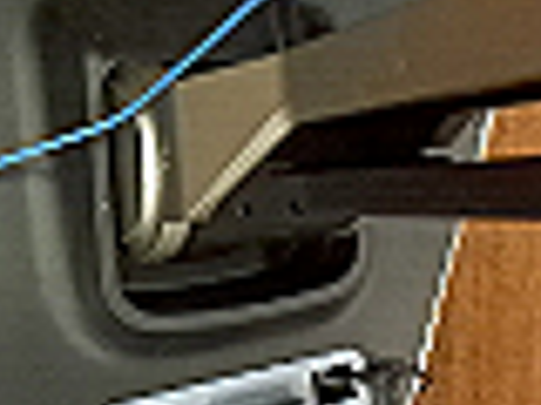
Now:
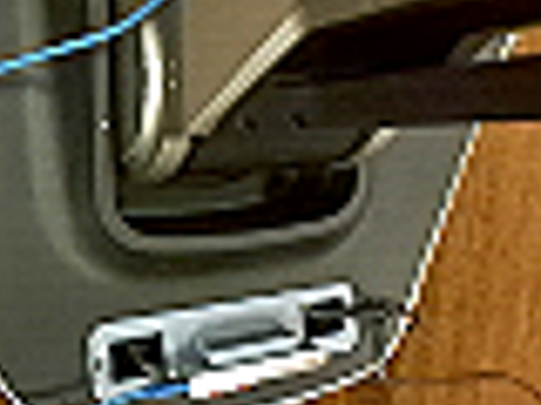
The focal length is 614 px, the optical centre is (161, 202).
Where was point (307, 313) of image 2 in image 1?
[319, 381]
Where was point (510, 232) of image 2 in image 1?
[518, 276]
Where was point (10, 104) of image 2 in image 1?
[12, 195]
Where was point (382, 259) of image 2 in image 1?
[387, 323]
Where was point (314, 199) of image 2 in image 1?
[314, 267]
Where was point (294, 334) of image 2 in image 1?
[306, 403]
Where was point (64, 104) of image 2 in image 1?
[64, 191]
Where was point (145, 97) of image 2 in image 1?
[144, 182]
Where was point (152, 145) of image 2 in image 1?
[152, 228]
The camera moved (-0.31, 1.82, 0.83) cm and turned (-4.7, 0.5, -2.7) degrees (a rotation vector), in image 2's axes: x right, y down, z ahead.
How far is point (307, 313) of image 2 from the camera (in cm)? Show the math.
Match in image 1: (319, 381)
Lens distortion: small
With the camera's turn undone = (319, 381) rotated by (4.7, -0.5, 2.7) degrees = (303, 334)
Parallax in y = 334 - 313 = 21 px
Pixels from centre = 334 - 202 = 132 px
Depth = (focal length * move down - pixels from centre * move ahead) / parallax = (614 * 1.82 - 132 * 0.83) / 21 = (1117.48 - 109.56) / 21 = 1007.92 / 21 = 48.0 cm
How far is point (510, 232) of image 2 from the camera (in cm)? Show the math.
Match in image 1: (518, 276)
Lens distortion: small
With the camera's turn undone = (518, 276) rotated by (4.7, -0.5, 2.7) degrees = (506, 241)
Parallax in y = 241 - 232 = 9 px, too small to triangulate
Depth by eye: about 111.2 cm
